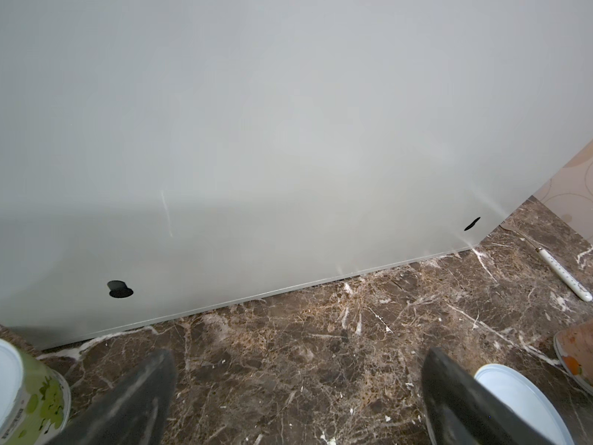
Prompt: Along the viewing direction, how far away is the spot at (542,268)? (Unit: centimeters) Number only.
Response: 39.3

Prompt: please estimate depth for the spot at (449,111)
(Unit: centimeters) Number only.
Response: 16.3

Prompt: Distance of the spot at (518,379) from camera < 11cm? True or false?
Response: false

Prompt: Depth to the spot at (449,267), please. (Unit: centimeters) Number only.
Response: 35.4

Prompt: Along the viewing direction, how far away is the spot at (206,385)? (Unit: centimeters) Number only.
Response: 21.1

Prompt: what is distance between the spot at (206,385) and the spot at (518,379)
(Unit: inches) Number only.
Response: 10.1

